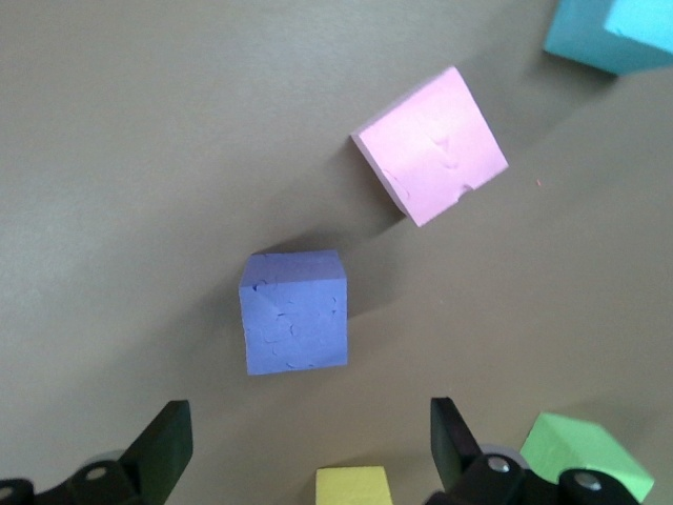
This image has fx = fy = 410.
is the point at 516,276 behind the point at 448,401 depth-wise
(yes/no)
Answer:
yes
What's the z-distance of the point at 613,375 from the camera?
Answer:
About 13.3 inches from the camera.
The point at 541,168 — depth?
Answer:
Roughly 11.0 inches.
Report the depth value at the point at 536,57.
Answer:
The depth is 10.1 inches.
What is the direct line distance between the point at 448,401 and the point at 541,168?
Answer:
Roughly 8.0 inches.
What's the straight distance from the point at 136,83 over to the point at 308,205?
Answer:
Close to 5.1 inches.
